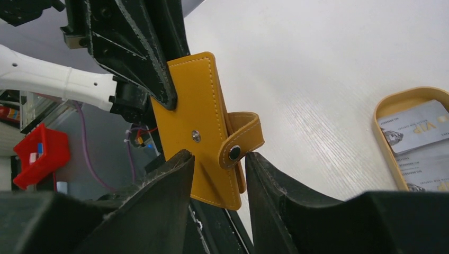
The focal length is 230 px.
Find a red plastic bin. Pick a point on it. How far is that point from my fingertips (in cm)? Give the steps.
Where the fingertips would meet: at (218, 154), depth ≈ 14.9 cm
Red plastic bin: at (53, 159), depth ≈ 64.8 cm
Ahead = object depth - fingertip depth = 64.8 - 14.9 = 49.9 cm
Right of the fingertips ≈ -48.3 cm
Down from the fingertips ≈ 7.7 cm
Straight-line distance = √(ahead² + right² + down²) = √(49.9² + (-48.3)² + 7.7²) = 69.9 cm
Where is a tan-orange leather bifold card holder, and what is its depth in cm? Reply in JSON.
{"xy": [218, 134], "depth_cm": 14.2}
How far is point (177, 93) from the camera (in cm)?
15.4
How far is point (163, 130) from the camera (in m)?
0.18
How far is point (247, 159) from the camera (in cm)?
12.8
